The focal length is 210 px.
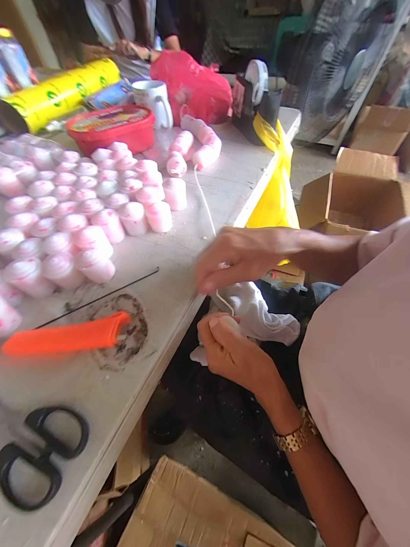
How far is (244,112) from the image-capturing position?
50.5 centimetres

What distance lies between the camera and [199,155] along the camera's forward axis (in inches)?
17.02

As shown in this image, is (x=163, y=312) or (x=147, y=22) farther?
(x=147, y=22)

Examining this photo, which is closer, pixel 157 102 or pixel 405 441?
pixel 405 441

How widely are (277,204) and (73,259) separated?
0.61 meters

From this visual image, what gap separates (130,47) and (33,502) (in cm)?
159.5

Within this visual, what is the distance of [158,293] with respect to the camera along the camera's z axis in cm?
28.6

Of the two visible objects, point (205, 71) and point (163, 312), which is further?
point (205, 71)

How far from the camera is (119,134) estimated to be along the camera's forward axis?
0.47 meters

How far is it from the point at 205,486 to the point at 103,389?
0.64 meters

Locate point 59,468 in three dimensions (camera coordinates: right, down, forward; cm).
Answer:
(-12.4, 16.7, 18.3)

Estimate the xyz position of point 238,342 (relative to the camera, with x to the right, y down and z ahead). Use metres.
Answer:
(0.038, 0.075, 0.233)

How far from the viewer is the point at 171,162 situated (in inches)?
16.44

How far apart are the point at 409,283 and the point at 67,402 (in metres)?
0.33

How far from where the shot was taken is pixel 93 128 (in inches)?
18.31

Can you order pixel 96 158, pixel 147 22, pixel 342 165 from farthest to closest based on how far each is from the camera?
pixel 147 22 > pixel 342 165 > pixel 96 158

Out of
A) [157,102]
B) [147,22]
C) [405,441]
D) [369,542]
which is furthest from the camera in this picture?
[147,22]

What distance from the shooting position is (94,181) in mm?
373

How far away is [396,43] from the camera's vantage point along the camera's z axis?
1.47 meters

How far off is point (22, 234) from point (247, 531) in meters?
0.86

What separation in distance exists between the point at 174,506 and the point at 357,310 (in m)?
0.76

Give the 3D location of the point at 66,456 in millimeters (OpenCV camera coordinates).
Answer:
(-121, 160, 187)

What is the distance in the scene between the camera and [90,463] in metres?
0.19
